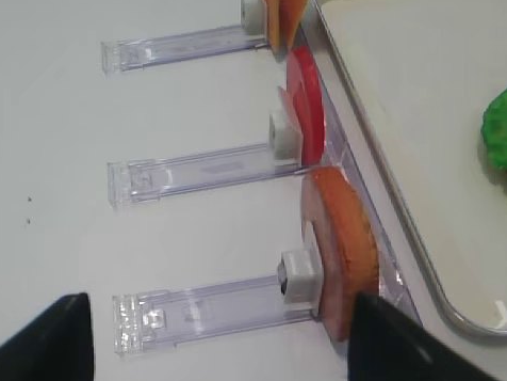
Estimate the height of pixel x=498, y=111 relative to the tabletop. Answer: About 0.8 inches
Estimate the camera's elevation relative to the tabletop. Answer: About 12.4 inches
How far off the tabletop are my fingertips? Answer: About 7.9 inches
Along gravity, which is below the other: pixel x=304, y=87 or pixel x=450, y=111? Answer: Pixel x=450, y=111
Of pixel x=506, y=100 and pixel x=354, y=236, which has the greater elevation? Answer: Pixel x=354, y=236
